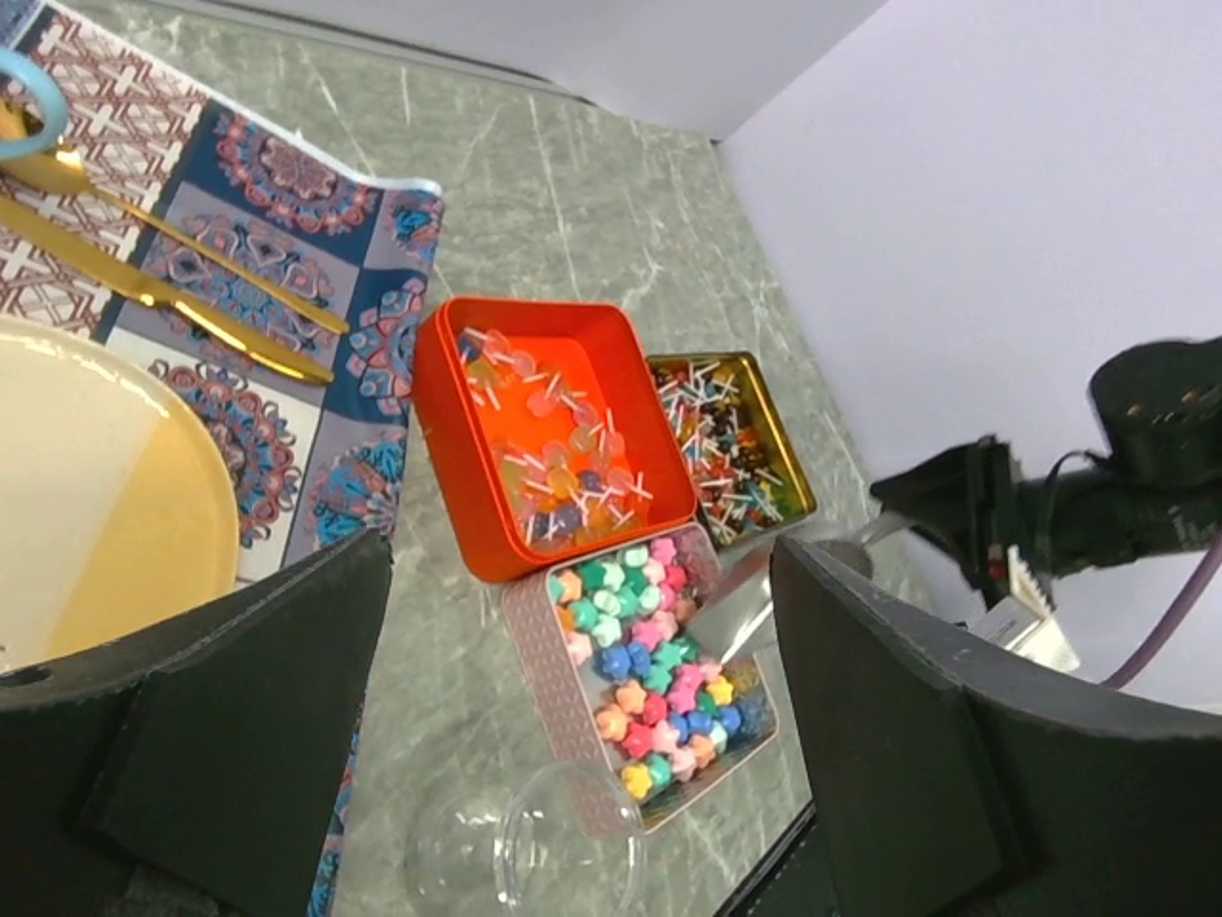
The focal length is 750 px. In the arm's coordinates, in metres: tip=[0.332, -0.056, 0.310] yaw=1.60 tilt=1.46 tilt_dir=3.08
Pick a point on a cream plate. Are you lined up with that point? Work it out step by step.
Cream plate: pixel (117, 491)
Where the gripper would land if it went straight down: (201, 750)
Gap right in the picture ≈ -0.070 m
Gap up in the picture ≈ 0.110 m
Picture right, in the arm's axes = (cos(yaw), sin(yaw)) = (cos(1.60), sin(1.60)) = (-0.029, 1.000)
Picture up, in the arm's axes = (-sin(yaw), cos(yaw)) = (-1.000, -0.029)
Move = gap right × picture right + gap up × picture up = -0.070 × (-0.029, 1.000) + 0.110 × (-1.000, -0.029) = (-0.108, -0.073) m
New position = tip + move = (0.332, -0.056) + (-0.108, -0.073) = (0.224, -0.129) m
Distance to move = √((-0.108)² + (-0.073)²) = 0.130 m
Lined up (within 0.02 m)? 0.130 ≥ 0.02, so no
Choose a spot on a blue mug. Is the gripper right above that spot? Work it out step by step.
Blue mug: pixel (52, 128)
Where the gripper would land if it went straight down: (201, 750)
Gap right in the picture ≈ -0.148 m
Gap up in the picture ≈ 0.235 m
Picture right, in the arm's axes = (cos(yaw), sin(yaw)) = (cos(1.60), sin(1.60)) = (-0.029, 1.000)
Picture up, in the arm's axes = (-sin(yaw), cos(yaw)) = (-1.000, -0.029)
Move = gap right × picture right + gap up × picture up = -0.148 × (-0.029, 1.000) + 0.235 × (-1.000, -0.029) = (-0.231, -0.155) m
New position = tip + move = (0.332, -0.056) + (-0.231, -0.155) = (0.101, -0.211) m
Distance to move = √((-0.231)² + (-0.155)²) = 0.278 m
Lined up (within 0.02 m)? 0.278 ≥ 0.02, so no
